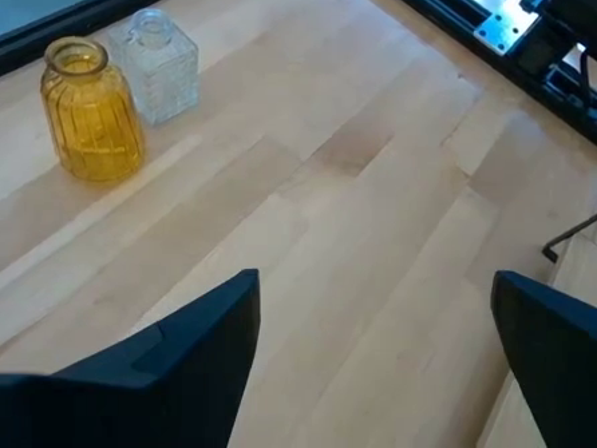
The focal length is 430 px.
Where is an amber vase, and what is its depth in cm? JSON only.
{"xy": [98, 138], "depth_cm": 31.6}
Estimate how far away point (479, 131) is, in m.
0.522
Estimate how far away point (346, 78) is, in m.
0.498
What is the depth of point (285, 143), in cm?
43.0
